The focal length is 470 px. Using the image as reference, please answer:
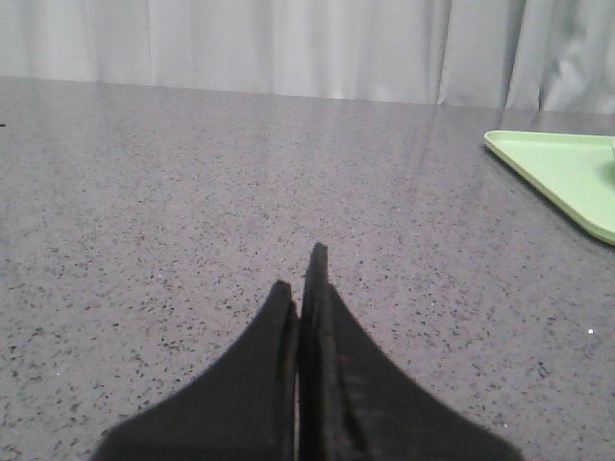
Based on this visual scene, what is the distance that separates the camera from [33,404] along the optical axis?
0.602 feet

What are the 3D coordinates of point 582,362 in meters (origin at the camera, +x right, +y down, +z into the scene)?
(0.130, 0.073, 0.225)

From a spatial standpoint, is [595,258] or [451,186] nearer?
[595,258]

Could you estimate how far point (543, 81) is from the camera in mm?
754

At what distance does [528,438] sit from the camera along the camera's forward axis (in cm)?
18.4

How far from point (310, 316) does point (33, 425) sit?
134 millimetres

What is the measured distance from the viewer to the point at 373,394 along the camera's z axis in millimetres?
70

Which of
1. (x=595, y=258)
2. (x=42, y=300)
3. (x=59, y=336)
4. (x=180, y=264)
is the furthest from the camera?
(x=595, y=258)

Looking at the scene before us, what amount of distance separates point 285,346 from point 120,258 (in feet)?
0.710

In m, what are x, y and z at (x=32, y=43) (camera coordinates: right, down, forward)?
(-0.406, -0.243, 0.698)

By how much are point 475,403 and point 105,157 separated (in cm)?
37.3

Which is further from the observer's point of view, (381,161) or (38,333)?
(381,161)

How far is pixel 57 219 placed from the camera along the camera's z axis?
1.052 ft

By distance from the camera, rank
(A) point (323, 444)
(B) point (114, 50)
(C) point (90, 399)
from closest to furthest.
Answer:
(A) point (323, 444), (C) point (90, 399), (B) point (114, 50)

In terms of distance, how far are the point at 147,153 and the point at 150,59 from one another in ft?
1.046

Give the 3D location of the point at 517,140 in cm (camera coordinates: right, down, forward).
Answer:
(24.6, -8.0, 55.7)

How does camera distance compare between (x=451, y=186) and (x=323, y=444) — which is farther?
(x=451, y=186)

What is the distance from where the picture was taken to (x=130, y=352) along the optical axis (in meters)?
0.211

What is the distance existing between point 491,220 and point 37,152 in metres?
0.400

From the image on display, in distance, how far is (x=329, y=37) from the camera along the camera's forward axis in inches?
28.02

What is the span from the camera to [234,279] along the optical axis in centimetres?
26.9

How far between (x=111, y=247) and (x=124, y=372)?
0.111 m

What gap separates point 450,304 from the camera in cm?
25.9
